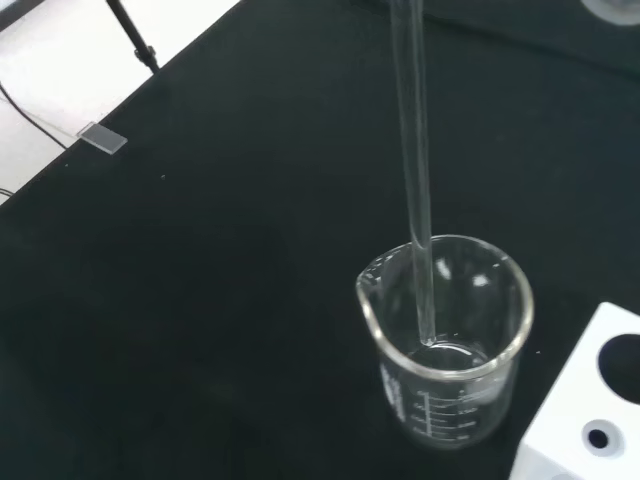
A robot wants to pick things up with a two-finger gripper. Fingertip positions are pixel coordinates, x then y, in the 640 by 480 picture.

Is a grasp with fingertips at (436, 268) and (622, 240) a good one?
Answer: No

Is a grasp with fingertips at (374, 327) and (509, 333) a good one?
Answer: No

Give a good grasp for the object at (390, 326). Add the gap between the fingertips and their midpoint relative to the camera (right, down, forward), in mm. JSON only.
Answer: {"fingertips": [[340, 330], [547, 330]], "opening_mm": 90, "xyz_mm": [52, 40, 273]}

